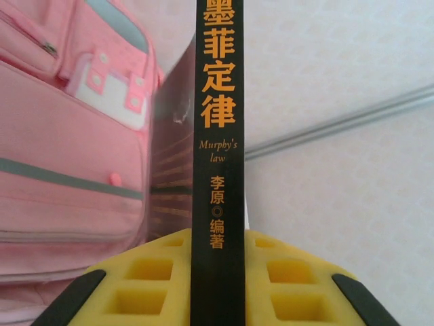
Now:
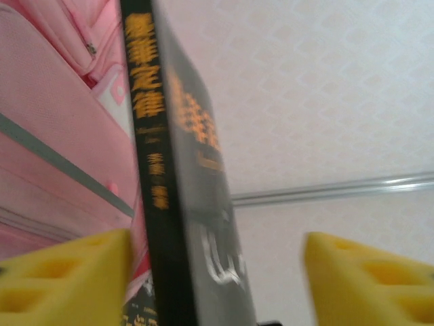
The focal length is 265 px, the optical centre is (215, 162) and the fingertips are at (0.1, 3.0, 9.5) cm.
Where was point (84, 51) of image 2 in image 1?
[41, 53]
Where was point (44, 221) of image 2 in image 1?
[45, 230]
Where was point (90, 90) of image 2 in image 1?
[61, 91]
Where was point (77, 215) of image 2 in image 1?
[78, 214]
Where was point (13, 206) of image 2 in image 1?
[10, 225]
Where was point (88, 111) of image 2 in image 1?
[65, 113]
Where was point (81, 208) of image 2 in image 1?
[79, 207]
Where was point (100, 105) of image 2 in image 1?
[77, 102]
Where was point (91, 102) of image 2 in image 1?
[66, 103]
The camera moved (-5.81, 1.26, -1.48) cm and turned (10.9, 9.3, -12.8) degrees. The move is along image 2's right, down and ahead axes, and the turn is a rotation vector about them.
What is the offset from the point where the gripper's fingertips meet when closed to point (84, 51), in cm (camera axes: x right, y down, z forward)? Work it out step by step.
Match in image 1: (41, 53)
Lens distortion: small
Corrected for the turn = (41, 53) rotated by (-10.9, -9.3, 12.8) degrees = (14, 58)
Disparity in x = 14 - 84 = -70 px
Pixels from centre = 14 - 215 = -201 px
Depth = (focal length * move right - pixels from centre * move ahead) / disparity = (265 * (-5.81) - (-201) * (-1.48)) / (-70) = (-1539.65 - 297.48) / (-70) = -1837.13 / (-70) = 26.2 cm
Right of the camera ~ -13.1 cm
Down from the camera ~ -11.2 cm
Offset = (right, down, depth) - fingertips = (-13.1, -11.2, 26.2) - (0.1, 3.0, 9.5) = (-13.2, -14.2, 16.7) cm
Is that point where the fingertips would close? no
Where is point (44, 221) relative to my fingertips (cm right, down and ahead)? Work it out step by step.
Match in image 1: (45, 230)
Lens distortion: small
Corrected for the turn = (45, 230) rotated by (-10.9, -9.3, 12.8) degrees = (-57, 246)
Disparity in x = -57 - 44 = -101 px
Pixels from centre = -57 - 215 = -272 px
Depth = (focal length * move right - pixels from centre * move ahead) / disparity = (265 * (-5.81) - (-272) * (-1.48)) / (-101) = (-1539.65 - 402.56) / (-101) = -1942.21 / (-101) = 19.2 cm
Right of the camera ~ -12.6 cm
Down from the camera ~ 4.3 cm
Offset = (right, down, depth) - fingertips = (-12.6, 4.3, 19.2) - (0.1, 3.0, 9.5) = (-12.7, 1.3, 9.7) cm
Is that point where the fingertips would close? no
